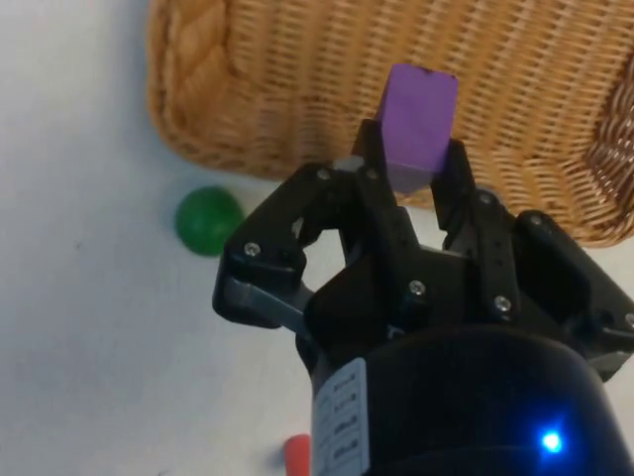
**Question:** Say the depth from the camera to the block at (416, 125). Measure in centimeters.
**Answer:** 22.0

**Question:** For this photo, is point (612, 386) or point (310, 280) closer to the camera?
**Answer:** point (310, 280)

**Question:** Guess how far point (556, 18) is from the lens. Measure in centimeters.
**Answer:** 34.6

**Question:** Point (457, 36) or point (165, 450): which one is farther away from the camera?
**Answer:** point (165, 450)

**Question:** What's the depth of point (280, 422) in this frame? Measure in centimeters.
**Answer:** 49.3

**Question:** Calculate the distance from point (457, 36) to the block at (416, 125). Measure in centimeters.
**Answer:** 15.1

